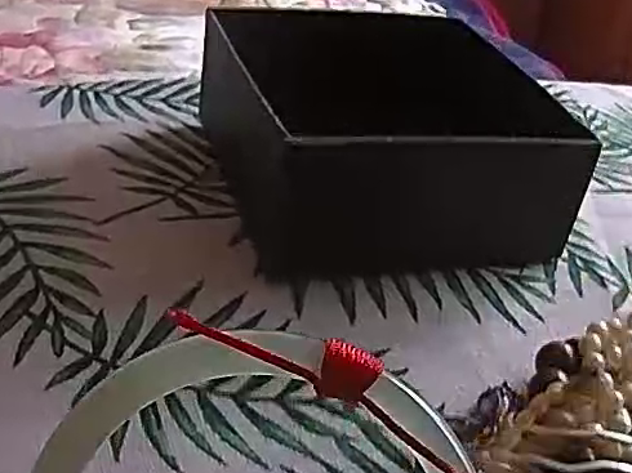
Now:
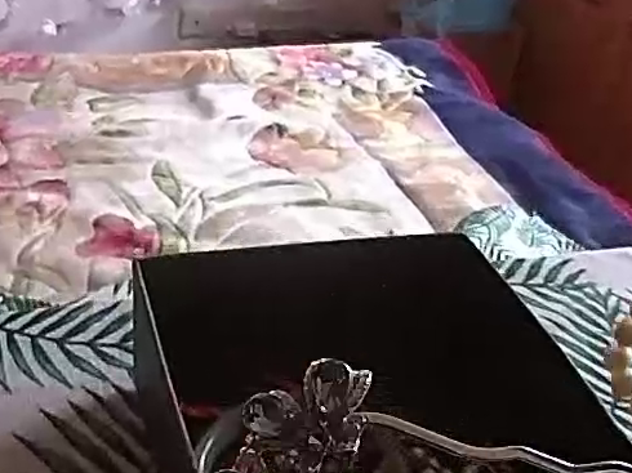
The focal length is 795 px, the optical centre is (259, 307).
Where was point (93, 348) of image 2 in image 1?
[165, 103]
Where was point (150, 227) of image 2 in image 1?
hidden
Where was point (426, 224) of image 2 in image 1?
hidden
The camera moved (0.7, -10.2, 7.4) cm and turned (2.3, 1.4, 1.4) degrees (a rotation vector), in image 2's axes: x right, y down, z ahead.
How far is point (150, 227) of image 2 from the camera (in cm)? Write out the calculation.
Same point in image 1: hidden, so can't triangulate
Depth ≈ 90.4 cm
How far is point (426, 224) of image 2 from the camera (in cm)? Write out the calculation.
Same point in image 1: hidden, so can't triangulate
Depth ≈ 96.6 cm
